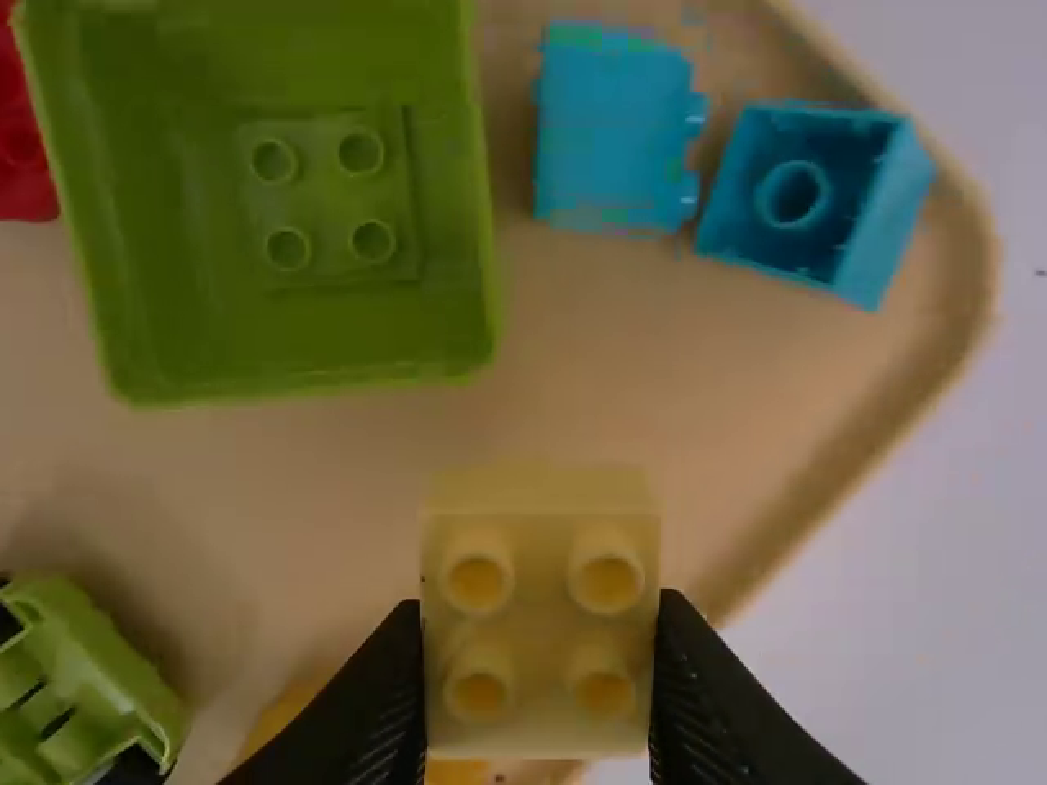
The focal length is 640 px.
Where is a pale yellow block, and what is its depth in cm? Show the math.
Pixel: (540, 548)
Edges: (422, 612), (655, 612)
Apparent span = 655 - 422 = 233 px
Physical span ~ 3.2 cm
Depth = focal length * physical span / apparent span = 640 * 3.2 / 233 = 8.8 cm
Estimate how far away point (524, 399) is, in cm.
15.4
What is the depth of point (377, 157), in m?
0.121
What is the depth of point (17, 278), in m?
0.147
